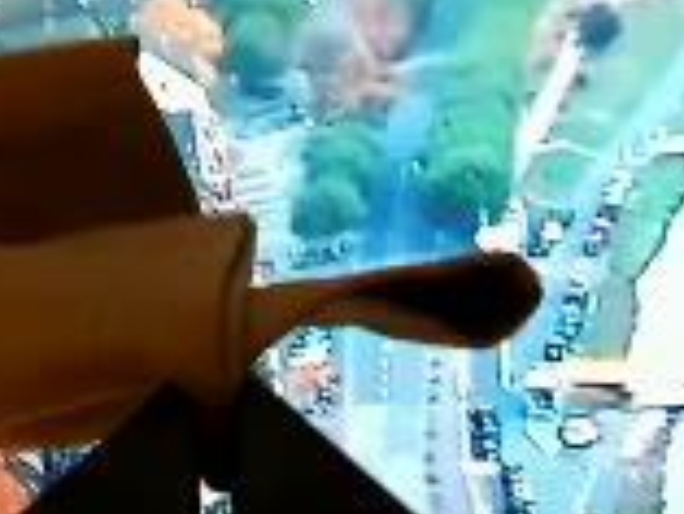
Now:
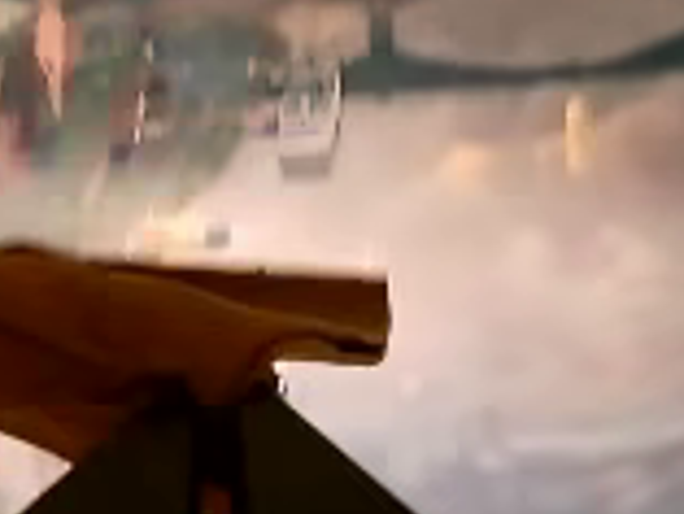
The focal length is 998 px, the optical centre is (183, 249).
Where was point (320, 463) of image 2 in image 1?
on the gripper
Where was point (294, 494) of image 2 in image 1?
on the gripper
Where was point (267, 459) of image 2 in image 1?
on the gripper
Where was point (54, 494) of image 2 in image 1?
on the gripper
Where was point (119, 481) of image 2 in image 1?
on the gripper
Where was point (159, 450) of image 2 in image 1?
on the gripper
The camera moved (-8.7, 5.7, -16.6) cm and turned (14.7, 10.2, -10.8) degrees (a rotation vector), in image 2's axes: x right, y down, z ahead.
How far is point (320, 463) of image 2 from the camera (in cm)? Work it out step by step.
Match in image 1: it moves with the camera, so can't triangulate
Estimated depth ~ 12.6 cm
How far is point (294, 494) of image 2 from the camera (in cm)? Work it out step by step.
Match in image 1: it moves with the camera, so can't triangulate
Estimated depth ~ 11.7 cm
